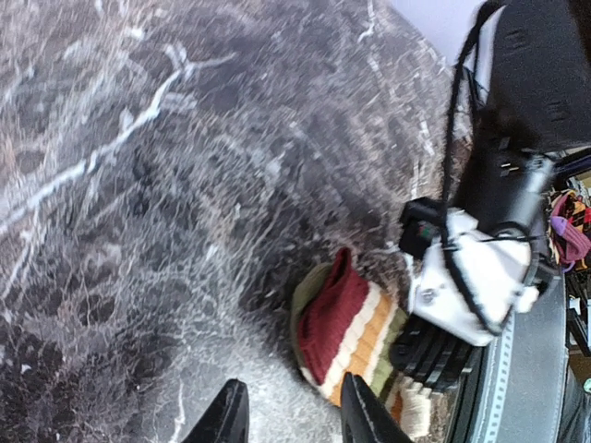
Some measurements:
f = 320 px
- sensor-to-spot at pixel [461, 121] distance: 15.8 inches
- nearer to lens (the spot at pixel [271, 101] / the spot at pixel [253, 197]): The spot at pixel [253, 197]
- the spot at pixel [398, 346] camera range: 4.5 inches
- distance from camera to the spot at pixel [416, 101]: 13.3 inches
